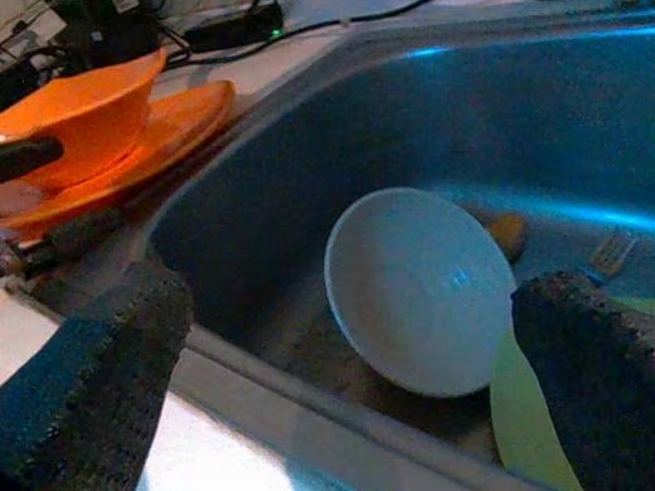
At what distance from the camera does the surface at (156, 137) appear (meters)? Answer: 0.419
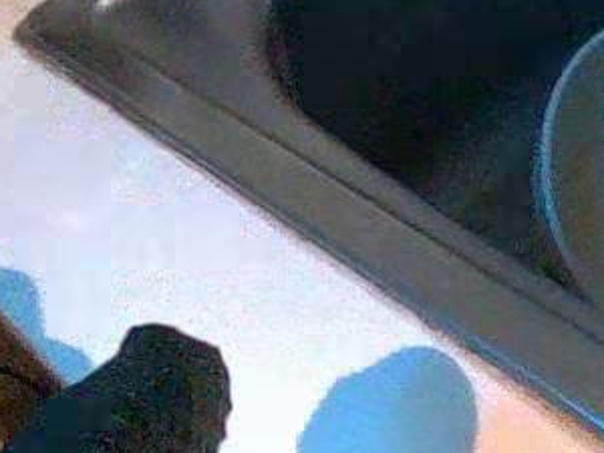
At what distance from the camera does the surface at (178, 244) appear (meters)? Answer: 0.211
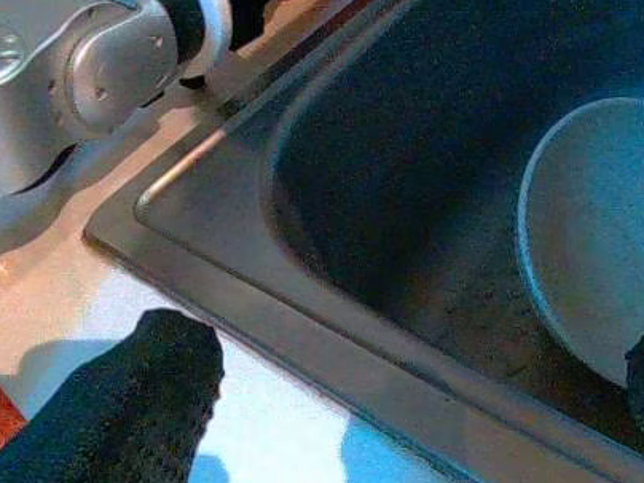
At what distance from the camera does the surface at (381, 407) appear (meters)? Answer: 0.168
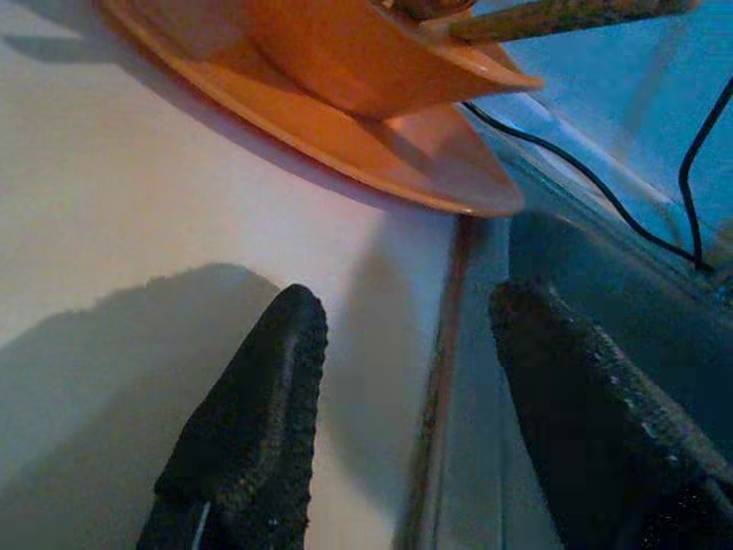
At what distance from the camera does the surface at (464, 139) appear (meters)? Answer: 0.261
